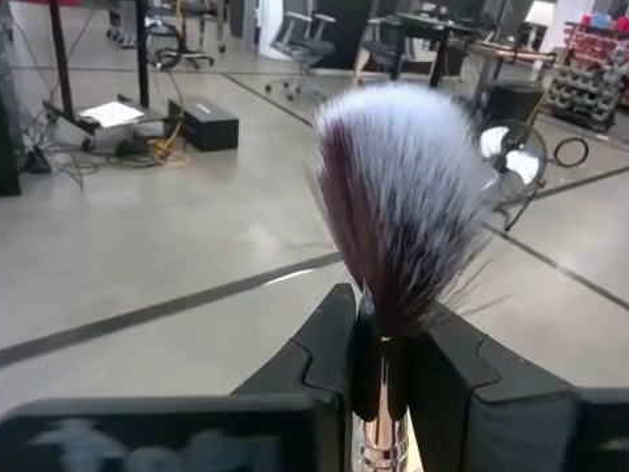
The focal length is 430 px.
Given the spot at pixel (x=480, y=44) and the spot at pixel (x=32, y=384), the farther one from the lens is the spot at pixel (x=480, y=44).
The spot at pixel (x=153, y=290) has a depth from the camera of 5.5 feet.
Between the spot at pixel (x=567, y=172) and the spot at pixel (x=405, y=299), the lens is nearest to the spot at pixel (x=405, y=299).
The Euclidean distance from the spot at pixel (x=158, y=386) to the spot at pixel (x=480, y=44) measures 12.5 feet.
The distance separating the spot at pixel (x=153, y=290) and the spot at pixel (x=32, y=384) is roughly 1.6 feet.
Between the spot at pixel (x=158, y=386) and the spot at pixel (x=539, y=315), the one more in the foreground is the spot at pixel (x=158, y=386).
